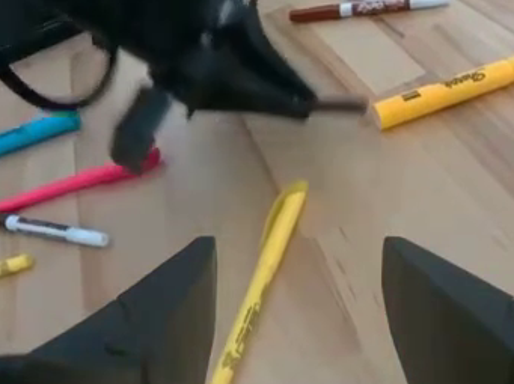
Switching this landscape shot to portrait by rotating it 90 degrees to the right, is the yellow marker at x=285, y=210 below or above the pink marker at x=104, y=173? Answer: below
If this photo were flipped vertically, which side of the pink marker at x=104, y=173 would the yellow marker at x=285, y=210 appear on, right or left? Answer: right
